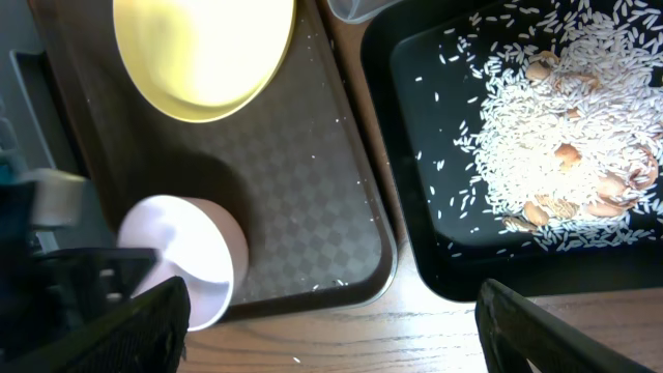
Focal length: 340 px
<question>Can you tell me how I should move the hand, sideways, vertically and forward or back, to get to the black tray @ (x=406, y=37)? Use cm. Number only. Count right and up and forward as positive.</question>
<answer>(5.3, 6.8, 18.1)</answer>
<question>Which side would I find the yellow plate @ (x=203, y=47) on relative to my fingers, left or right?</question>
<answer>left</answer>
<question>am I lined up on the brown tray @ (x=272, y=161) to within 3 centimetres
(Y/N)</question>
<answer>N</answer>
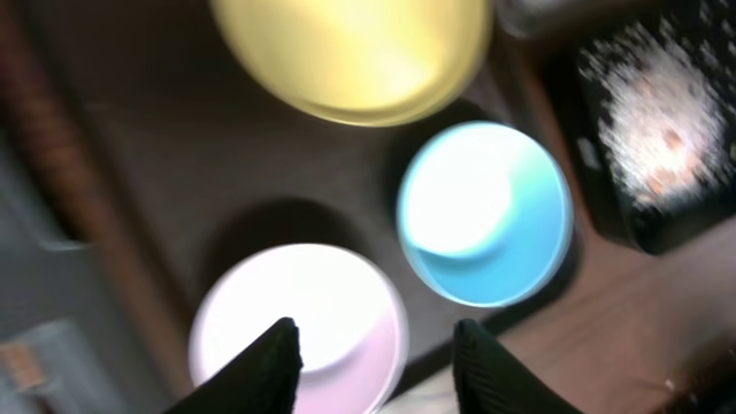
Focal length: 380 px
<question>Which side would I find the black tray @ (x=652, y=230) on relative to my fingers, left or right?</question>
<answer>right</answer>
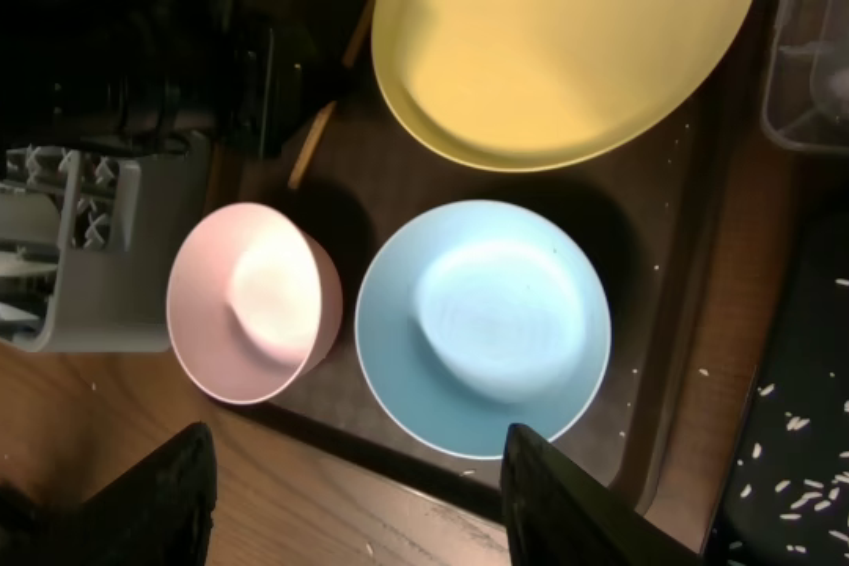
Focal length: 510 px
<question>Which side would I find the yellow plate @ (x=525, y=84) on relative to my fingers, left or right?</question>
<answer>right</answer>
